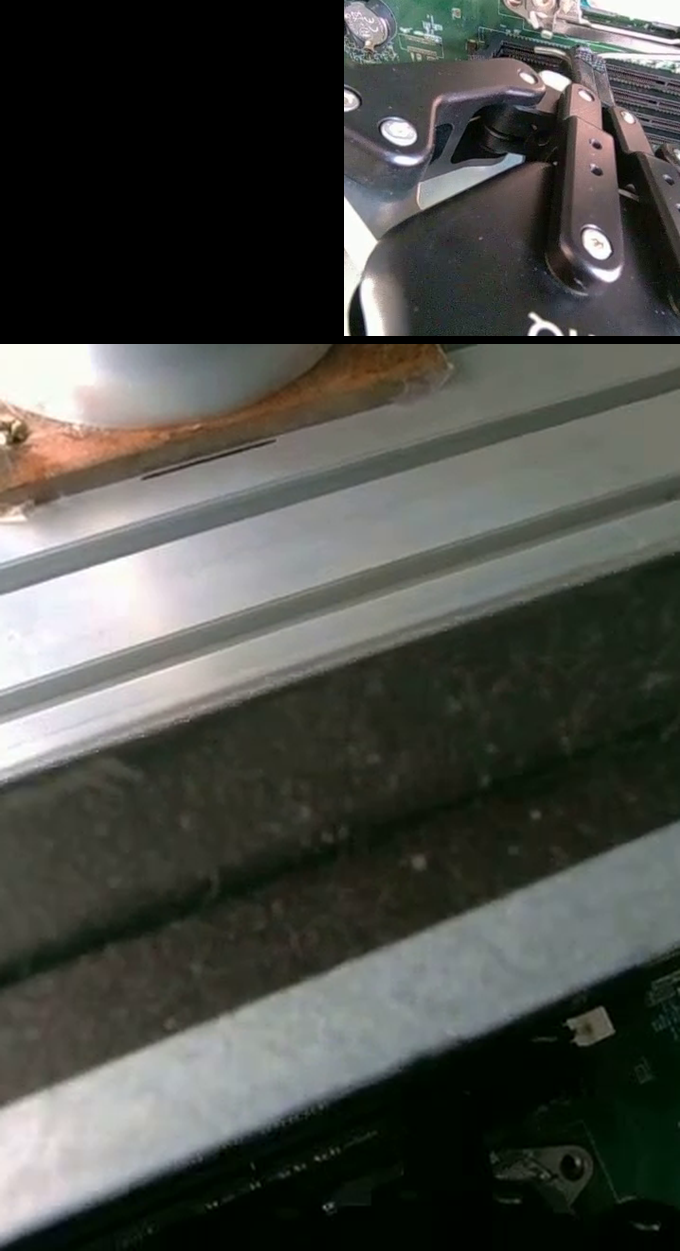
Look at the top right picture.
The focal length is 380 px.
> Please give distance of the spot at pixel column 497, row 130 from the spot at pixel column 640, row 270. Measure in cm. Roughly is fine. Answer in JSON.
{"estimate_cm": 6}
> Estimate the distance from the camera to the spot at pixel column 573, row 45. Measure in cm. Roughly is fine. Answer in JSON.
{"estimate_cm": 15}
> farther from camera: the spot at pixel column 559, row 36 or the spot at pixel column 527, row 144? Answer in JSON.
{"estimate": "spot at pixel column 559, row 36"}
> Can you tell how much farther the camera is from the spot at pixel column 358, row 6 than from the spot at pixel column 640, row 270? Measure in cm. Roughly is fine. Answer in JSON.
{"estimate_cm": 10}
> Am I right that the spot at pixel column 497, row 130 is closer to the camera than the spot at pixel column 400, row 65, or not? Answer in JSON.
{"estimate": false}
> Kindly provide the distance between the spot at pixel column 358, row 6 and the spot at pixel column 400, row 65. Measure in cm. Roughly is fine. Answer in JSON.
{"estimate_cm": 10}
